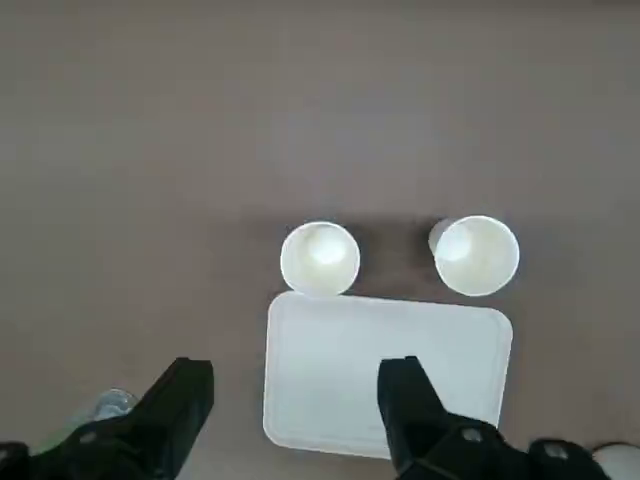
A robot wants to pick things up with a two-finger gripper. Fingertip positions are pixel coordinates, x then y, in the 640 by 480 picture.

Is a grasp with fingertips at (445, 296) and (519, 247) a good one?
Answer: Yes

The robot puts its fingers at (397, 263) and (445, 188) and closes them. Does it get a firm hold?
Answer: No

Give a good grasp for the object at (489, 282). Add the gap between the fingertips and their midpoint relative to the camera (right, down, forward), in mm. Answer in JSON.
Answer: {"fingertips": [[439, 283], [483, 212]], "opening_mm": 90, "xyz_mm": [150, 5, 421]}

